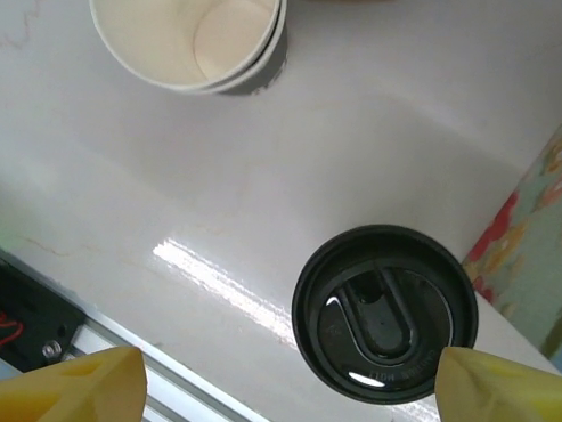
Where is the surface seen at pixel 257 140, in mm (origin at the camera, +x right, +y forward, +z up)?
(-17, 325, 51)

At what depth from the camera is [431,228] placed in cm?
31.4

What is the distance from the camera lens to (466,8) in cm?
29.5

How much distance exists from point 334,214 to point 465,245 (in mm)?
94

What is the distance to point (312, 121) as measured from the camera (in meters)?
0.318

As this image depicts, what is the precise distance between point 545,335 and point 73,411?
0.178 m

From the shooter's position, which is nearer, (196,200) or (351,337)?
(351,337)

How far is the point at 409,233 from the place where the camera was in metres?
0.213

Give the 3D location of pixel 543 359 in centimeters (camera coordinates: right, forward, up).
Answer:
(18.4, 31.1, -10.5)

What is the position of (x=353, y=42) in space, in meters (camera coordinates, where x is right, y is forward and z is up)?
(0.050, 0.308, 0.116)

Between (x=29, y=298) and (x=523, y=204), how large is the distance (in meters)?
0.370

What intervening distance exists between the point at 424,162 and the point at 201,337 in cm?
21.2

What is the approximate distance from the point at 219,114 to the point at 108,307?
176 mm

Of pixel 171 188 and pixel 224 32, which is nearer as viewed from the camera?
pixel 224 32

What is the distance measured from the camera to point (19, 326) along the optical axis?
0.359m

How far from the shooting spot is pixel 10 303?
360 mm

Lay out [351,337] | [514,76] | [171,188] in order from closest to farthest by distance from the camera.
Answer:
[351,337]
[514,76]
[171,188]

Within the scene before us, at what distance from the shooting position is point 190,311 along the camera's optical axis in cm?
34.8

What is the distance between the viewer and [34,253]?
0.362 m

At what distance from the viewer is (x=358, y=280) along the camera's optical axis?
0.204 meters

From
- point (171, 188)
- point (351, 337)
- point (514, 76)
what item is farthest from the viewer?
point (171, 188)

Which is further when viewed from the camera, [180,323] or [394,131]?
[180,323]

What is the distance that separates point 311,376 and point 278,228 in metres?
0.116
